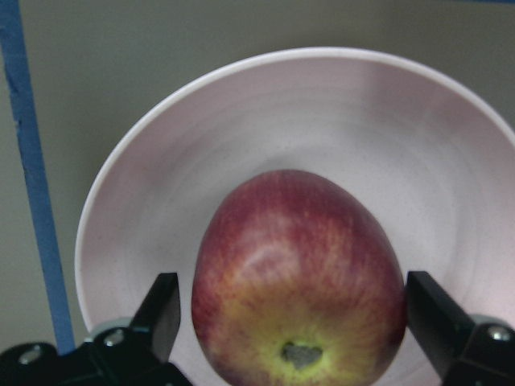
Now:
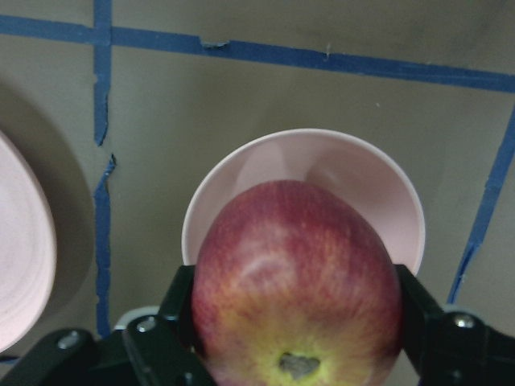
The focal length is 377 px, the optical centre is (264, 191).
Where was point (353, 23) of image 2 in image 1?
out of view
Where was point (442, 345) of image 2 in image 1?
on the gripper
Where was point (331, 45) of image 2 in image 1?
out of view
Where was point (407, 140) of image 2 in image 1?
out of view
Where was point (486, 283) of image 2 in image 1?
out of view
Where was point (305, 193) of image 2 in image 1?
moved
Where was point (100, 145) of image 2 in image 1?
out of view
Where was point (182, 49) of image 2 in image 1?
out of view
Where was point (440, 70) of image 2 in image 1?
out of view
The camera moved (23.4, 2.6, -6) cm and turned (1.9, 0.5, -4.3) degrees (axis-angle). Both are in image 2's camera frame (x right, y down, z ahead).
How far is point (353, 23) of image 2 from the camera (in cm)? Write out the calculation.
Same point in image 1: out of view, so can't triangulate
Estimated depth ≈ 20.4 cm
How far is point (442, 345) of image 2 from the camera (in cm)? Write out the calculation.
Same point in image 1: it moves with the camera, so can't triangulate
Estimated depth ≈ 9.6 cm
